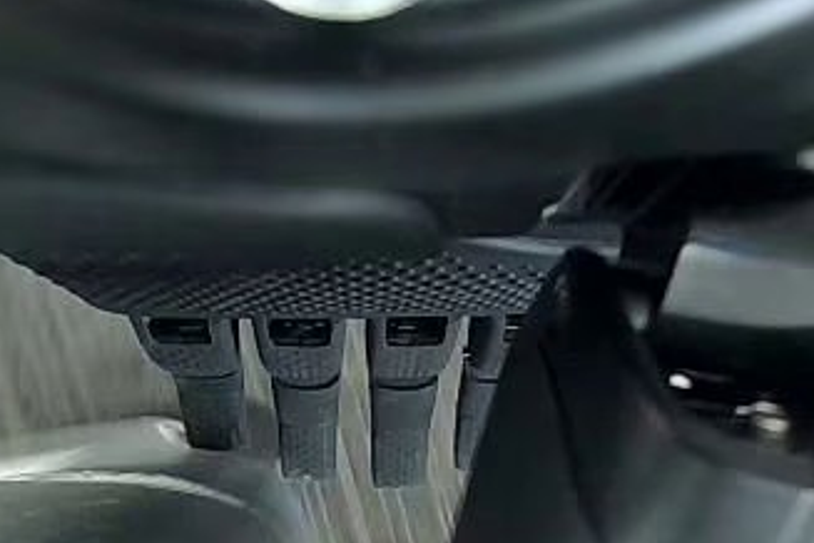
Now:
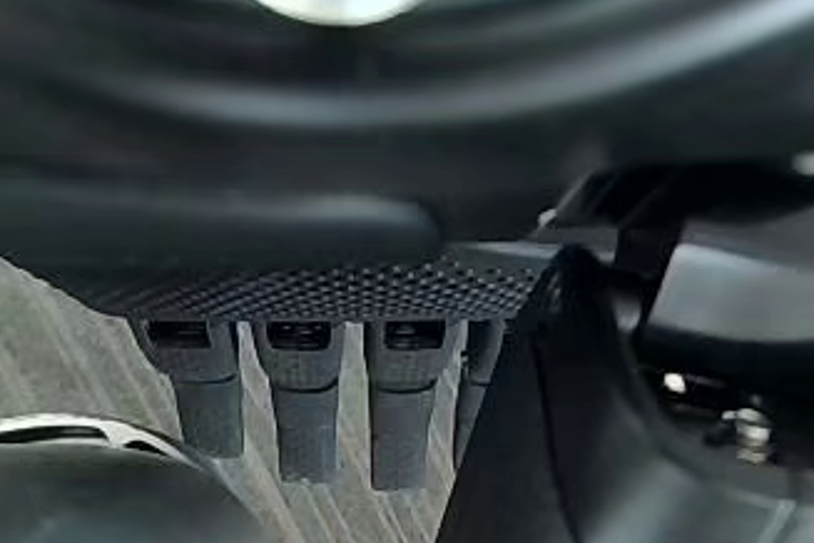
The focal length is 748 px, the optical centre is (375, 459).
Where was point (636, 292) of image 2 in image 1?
on the gripper
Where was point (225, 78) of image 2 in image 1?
on the gripper
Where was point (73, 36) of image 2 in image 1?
on the gripper
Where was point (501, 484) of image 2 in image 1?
on the gripper
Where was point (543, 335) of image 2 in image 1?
on the gripper
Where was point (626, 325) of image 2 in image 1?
on the gripper
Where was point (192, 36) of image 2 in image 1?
on the gripper
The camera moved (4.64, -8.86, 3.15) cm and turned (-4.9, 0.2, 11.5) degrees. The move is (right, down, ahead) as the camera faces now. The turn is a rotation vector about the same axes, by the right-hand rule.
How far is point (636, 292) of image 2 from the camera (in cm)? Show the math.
In image 1: it moves with the camera, so can't triangulate
Estimated depth: about 6.0 cm
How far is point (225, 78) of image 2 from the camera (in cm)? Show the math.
In image 1: it moves with the camera, so can't triangulate
Estimated depth: about 5.0 cm
